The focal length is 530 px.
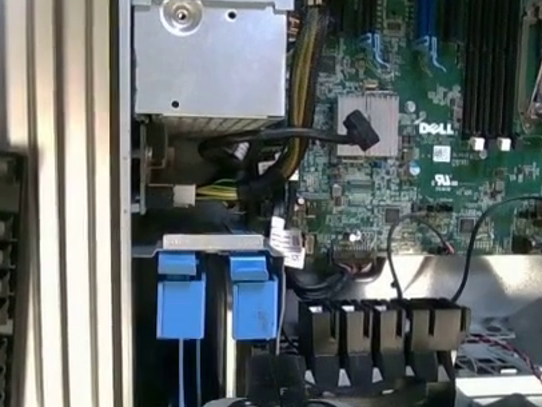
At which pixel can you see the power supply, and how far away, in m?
[206, 32], 0.216 m

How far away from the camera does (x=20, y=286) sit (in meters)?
0.365

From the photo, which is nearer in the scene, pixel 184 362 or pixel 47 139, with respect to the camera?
pixel 184 362

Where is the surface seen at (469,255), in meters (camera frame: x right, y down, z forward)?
(0.144, 0.038, 0.392)

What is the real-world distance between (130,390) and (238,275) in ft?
0.223

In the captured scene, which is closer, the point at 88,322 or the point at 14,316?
the point at 14,316

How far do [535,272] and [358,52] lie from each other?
22.8 centimetres

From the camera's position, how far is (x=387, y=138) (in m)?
0.377

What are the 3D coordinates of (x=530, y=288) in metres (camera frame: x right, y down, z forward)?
(0.208, 0.069, 0.434)

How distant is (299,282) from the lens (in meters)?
0.376

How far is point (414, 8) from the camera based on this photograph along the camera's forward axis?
1.269ft

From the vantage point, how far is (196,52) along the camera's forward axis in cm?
21.6

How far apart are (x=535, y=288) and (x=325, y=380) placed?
22.5cm

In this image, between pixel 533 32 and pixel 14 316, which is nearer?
pixel 14 316

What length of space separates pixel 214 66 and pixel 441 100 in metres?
0.232

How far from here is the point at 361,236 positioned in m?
0.393

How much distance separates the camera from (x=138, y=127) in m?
0.235

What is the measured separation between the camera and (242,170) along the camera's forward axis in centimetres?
35.7
